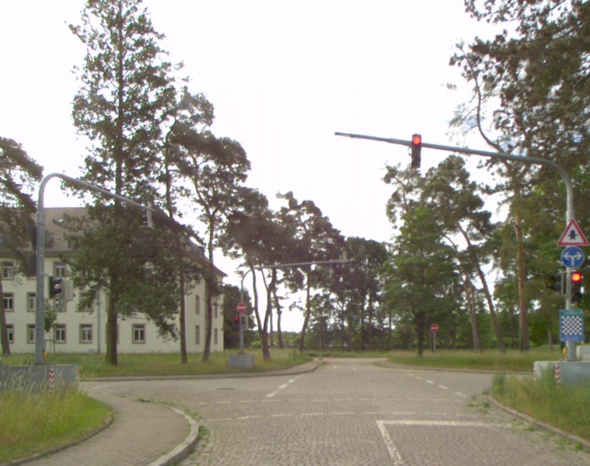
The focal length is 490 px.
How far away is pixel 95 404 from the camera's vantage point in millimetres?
12656

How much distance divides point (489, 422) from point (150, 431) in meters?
7.20

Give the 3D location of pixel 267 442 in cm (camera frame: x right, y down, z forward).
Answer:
(-49, 368, 815)

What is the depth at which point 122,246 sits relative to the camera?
1086 inches

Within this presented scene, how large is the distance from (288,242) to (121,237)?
11448 mm

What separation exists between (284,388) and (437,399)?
6.36 m

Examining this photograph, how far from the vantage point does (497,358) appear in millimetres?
31971

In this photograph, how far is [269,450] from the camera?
756cm

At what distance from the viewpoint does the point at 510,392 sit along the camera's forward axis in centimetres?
1116

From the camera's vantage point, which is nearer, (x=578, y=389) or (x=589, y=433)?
(x=589, y=433)

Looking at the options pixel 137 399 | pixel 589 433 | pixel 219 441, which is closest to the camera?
pixel 589 433

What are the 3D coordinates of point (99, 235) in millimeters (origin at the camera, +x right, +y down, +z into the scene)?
(-10532, 369, 28364)

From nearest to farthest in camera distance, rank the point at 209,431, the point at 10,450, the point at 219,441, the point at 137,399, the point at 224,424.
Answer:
the point at 10,450
the point at 219,441
the point at 209,431
the point at 224,424
the point at 137,399

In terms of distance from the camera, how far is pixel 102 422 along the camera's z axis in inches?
379

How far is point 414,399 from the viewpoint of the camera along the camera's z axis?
14.1m

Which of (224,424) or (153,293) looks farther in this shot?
(153,293)

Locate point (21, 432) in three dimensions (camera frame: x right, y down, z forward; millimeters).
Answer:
(-4034, 2943, 7119)

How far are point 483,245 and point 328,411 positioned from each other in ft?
111

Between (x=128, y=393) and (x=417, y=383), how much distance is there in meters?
11.6

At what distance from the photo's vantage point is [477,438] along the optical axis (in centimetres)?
798

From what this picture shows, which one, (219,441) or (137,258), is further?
(137,258)

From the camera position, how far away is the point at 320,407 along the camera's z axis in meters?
12.7

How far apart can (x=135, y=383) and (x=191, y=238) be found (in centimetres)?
999
